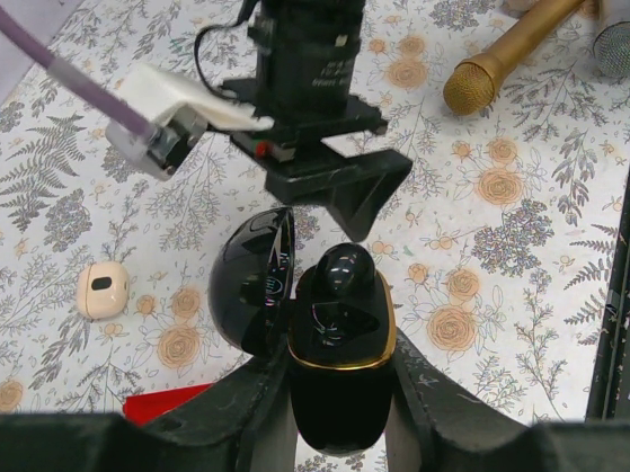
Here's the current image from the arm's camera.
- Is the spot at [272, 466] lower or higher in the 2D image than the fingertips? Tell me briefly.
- In the 2D image, the spot at [272, 466] appears lower than the fingertips.
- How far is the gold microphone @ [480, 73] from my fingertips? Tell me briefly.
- Looks like 38.8 cm.
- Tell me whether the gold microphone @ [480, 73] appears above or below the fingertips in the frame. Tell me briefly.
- The gold microphone @ [480, 73] appears above the fingertips in the frame.
